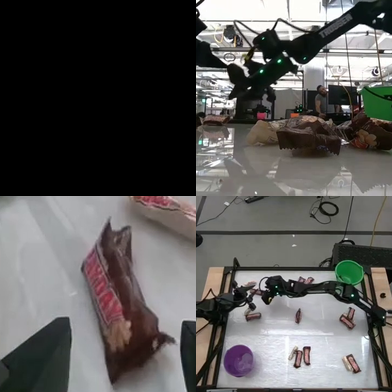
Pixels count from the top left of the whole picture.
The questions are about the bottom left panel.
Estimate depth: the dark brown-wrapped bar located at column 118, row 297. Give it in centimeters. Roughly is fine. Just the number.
17
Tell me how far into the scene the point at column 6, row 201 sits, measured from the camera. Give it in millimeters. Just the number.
270
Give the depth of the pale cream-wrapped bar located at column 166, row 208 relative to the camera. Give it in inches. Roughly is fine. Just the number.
8
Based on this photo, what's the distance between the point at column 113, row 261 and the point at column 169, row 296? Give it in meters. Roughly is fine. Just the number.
0.04
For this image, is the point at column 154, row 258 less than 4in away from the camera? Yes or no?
No.
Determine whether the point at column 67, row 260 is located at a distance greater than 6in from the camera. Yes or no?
Yes.
